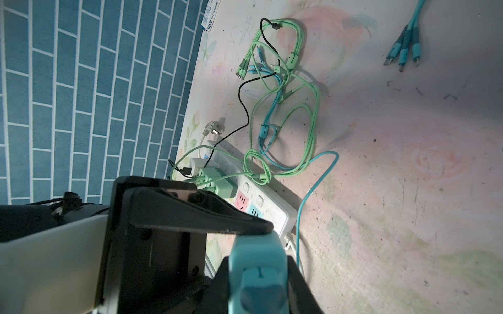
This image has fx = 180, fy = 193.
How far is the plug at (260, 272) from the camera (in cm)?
7.6
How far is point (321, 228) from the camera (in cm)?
25.5
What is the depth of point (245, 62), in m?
0.397
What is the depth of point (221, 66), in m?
0.483
